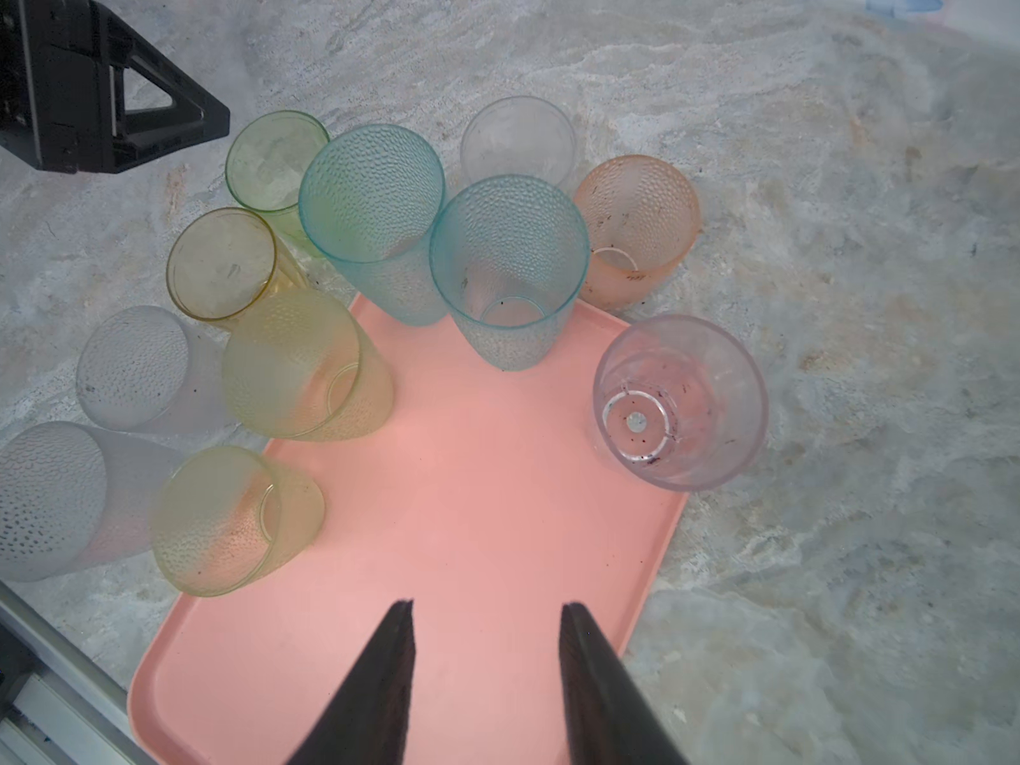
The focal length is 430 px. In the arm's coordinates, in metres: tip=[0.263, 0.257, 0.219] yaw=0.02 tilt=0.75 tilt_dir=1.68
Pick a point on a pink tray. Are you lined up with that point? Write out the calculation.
Pink tray: pixel (483, 519)
Where the gripper would land if lowered vertically: (509, 548)
Error right in the picture ≈ -0.018 m
Error up in the picture ≈ 0.018 m
Picture right, in the arm's axes = (cos(yaw), sin(yaw)) = (cos(0.02), sin(0.02)) = (1.000, 0.020)
Picture up, in the arm's axes = (-sin(yaw), cos(yaw)) = (-0.020, 1.000)
Move = error right × picture right + error up × picture up = -0.018 × (1.000, 0.020) + 0.018 × (-0.020, 1.000) = (-0.018, 0.018) m
New position = tip + move = (0.263, 0.257) + (-0.018, 0.018) = (0.245, 0.275) m
Distance to move = √((-0.018)² + 0.018²) = 0.025 m
Lined up (within 0.02 m)? 0.025 ≥ 0.02, so no
